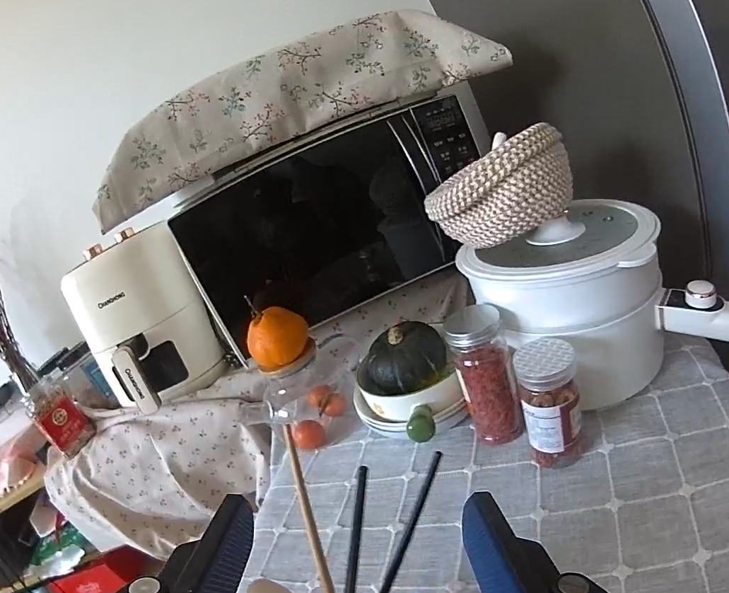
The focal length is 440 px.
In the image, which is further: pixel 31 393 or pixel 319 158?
pixel 31 393

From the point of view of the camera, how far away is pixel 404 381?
48.9 centimetres

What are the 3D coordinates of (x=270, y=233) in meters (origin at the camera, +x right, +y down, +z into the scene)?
(-0.126, -0.089, 0.583)

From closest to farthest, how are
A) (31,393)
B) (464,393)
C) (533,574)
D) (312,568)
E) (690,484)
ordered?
(533,574) < (690,484) < (312,568) < (464,393) < (31,393)

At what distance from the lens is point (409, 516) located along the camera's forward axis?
1.283 ft

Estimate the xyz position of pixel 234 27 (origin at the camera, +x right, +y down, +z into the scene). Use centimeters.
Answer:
(-26.1, -58.4, 76.5)

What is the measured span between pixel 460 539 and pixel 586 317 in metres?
0.235

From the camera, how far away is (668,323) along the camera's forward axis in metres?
0.365

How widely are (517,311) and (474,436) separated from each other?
0.529 feet

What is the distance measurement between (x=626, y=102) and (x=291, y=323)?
536mm

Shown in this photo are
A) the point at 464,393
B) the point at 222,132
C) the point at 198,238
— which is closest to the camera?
the point at 464,393

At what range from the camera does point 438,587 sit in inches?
12.00

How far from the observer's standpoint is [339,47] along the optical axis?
51.4cm

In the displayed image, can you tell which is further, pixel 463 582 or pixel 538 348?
pixel 538 348

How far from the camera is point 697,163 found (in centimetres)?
40.0

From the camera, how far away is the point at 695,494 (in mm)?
269

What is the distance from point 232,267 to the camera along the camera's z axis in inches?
22.92

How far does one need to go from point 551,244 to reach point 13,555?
48.64 inches

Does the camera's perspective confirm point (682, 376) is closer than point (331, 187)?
Yes

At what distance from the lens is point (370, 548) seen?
0.371 meters

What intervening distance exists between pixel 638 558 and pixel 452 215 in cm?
36.6

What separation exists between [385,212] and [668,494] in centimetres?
49.2

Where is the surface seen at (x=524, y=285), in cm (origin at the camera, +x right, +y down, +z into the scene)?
(14.3, -1.4, 37.6)
